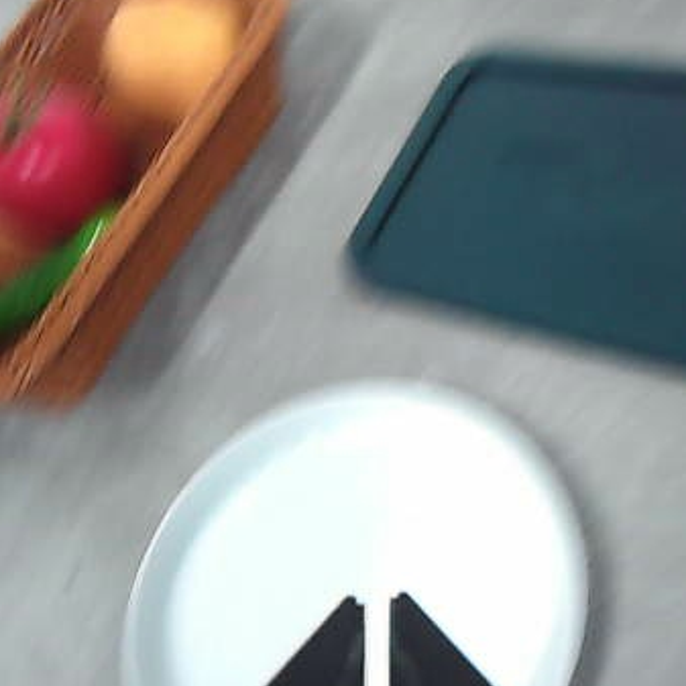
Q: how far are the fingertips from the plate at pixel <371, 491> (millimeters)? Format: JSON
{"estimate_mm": 265}

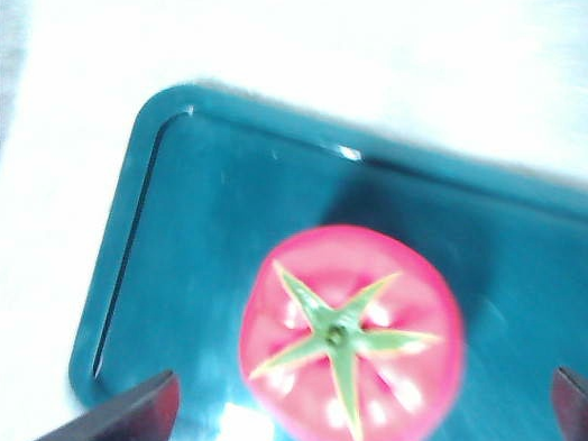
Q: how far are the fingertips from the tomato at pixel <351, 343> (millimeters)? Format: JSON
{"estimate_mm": 33}

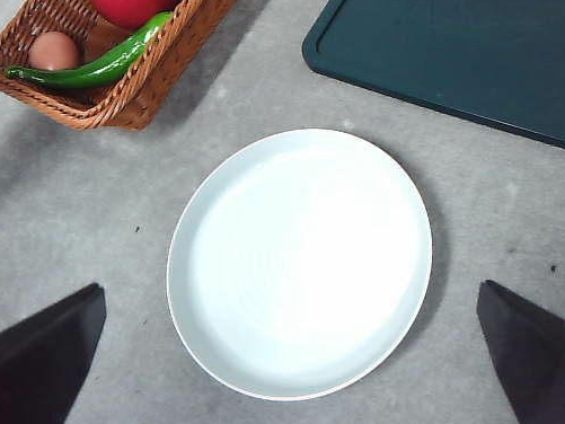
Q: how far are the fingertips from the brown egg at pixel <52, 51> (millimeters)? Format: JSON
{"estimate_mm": 447}

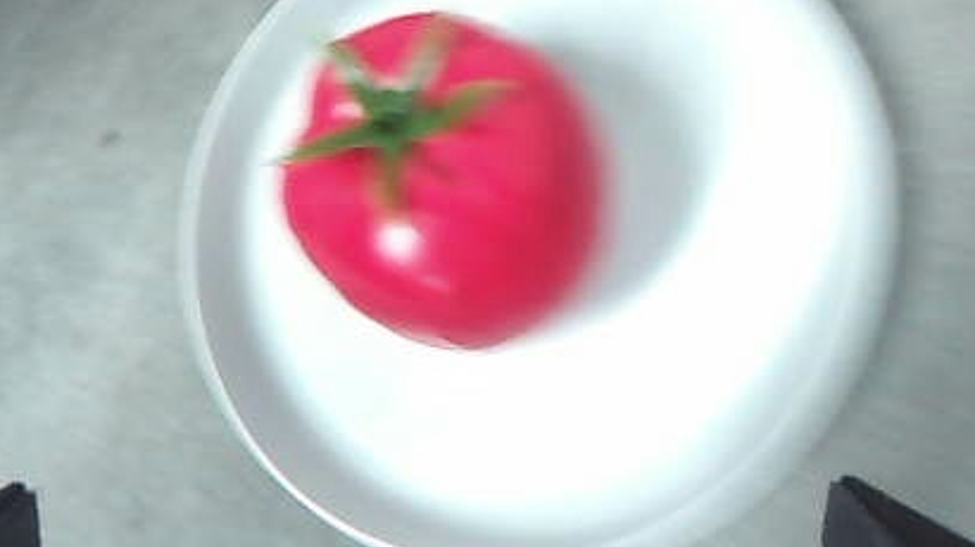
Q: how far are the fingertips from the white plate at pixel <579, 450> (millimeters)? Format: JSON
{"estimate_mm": 150}

